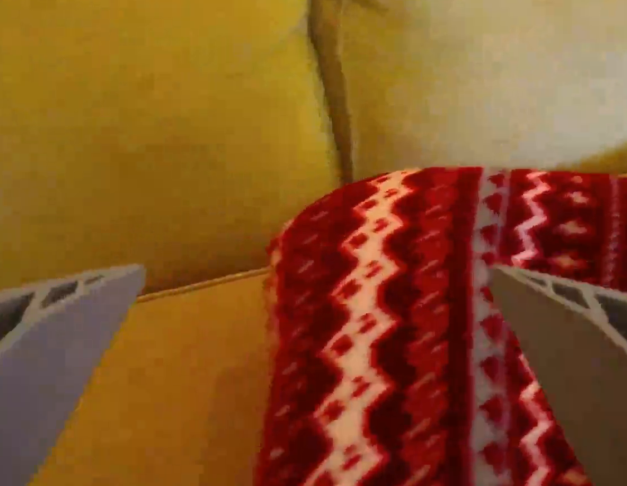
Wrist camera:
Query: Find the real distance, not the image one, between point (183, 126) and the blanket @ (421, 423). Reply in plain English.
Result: I'd say 0.322 m.
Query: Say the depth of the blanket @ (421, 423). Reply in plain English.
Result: Its depth is about 0.200 m.
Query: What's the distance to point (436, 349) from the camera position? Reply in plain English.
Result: That's 0.214 m.
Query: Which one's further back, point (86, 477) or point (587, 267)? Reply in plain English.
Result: Point (86, 477) is the farther one.
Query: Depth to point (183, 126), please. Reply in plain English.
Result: That's 0.441 m.
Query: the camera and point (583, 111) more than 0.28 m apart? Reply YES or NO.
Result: YES
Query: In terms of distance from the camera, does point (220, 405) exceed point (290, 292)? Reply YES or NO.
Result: YES
